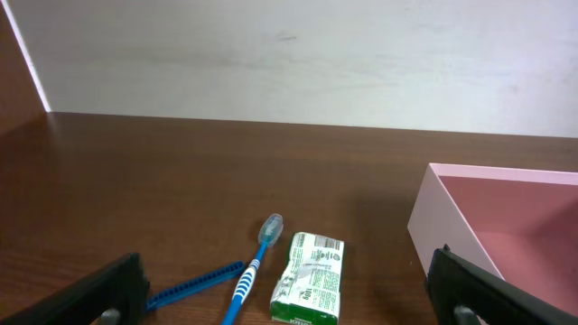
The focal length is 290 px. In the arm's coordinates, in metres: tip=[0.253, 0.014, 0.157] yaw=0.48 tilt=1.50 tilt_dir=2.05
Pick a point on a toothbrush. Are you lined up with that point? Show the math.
Toothbrush: at (272, 228)
Where the gripper would land, going straight down: below the image
Error right in the image ≈ -0.012 m
Error up in the image ≈ 0.176 m
Image right, in the arm's axes = (cos(yaw), sin(yaw)) = (cos(0.48), sin(0.48)) = (0.887, 0.462)
Image up, in the arm's axes = (-sin(yaw), cos(yaw)) = (-0.462, 0.887)
Move = error right × image right + error up × image up = -0.012 × (0.887, 0.462) + 0.176 × (-0.462, 0.887) = (-0.092, 0.151) m
Goal = tip + move = (0.253, 0.014) + (-0.092, 0.151) = (0.161, 0.165) m
Length of the move = √((-0.092)² + 0.151²) = 0.177 m
Lined up (within 0.02 m)? 0.177 ≥ 0.02, so no
